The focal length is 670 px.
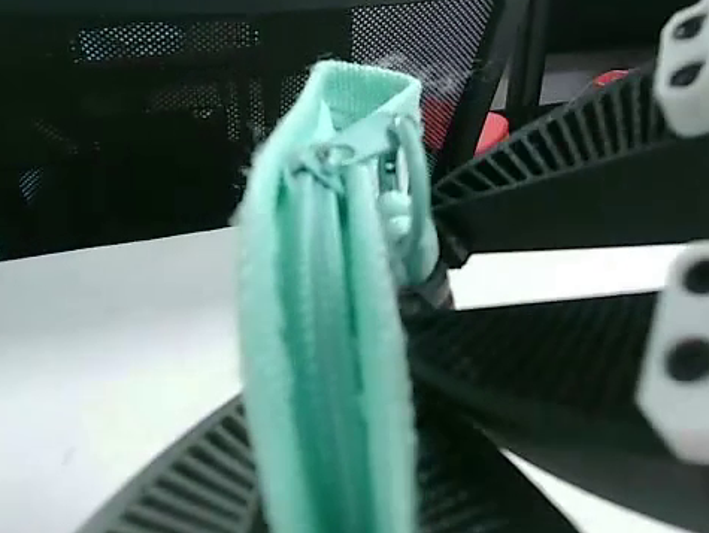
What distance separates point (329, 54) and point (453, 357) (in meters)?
0.470

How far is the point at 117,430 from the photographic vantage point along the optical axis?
1.141 ft

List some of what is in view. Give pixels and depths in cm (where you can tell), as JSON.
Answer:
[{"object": "black mesh chair", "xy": [112, 103]}, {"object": "pouch", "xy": [329, 326], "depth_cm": 9.3}]

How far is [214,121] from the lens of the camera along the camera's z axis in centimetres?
55.4

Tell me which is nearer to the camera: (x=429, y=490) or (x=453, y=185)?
(x=429, y=490)

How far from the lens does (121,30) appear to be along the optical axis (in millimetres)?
455

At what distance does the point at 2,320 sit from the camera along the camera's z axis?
16.81 inches

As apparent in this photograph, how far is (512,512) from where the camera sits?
0.290 feet

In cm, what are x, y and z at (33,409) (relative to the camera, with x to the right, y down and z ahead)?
(-16.9, 7.5, 36.3)

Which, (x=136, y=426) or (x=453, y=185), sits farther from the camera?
(x=136, y=426)

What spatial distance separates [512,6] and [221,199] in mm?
311

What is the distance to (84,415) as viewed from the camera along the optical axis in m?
0.358

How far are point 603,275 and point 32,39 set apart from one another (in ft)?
1.360

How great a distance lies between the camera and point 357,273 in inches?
3.79

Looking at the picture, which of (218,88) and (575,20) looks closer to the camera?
(218,88)

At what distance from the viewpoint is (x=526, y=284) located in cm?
45.7

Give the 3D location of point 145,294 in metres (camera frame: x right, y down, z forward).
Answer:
(-0.135, 0.018, 0.440)

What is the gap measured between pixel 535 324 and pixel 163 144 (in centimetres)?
51.0
